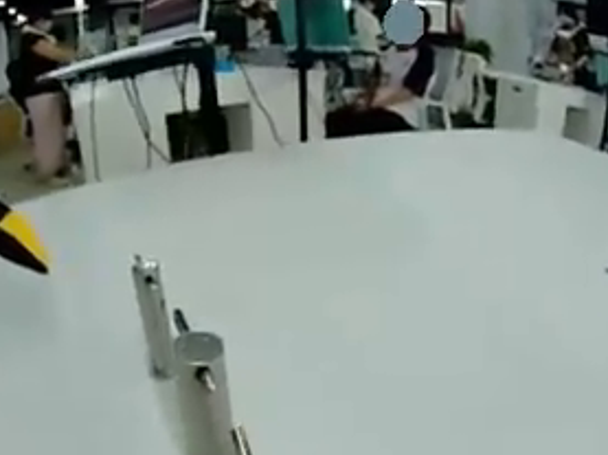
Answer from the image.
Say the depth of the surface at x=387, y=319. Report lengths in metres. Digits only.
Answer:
0.277
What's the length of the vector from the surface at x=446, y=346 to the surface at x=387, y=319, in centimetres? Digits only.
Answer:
4.1
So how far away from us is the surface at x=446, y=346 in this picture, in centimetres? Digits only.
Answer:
25.3
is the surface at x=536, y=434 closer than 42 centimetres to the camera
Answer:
Yes
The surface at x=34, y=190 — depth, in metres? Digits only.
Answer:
3.204
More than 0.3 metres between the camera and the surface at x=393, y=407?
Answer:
No
